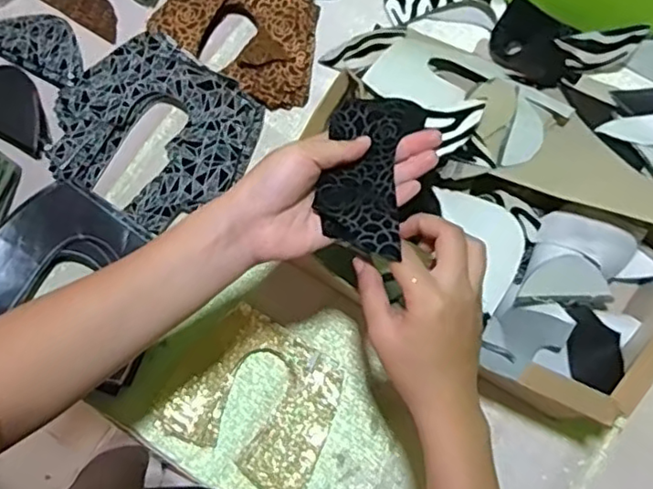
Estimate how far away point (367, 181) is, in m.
0.41
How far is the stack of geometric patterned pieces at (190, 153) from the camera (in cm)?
63.9
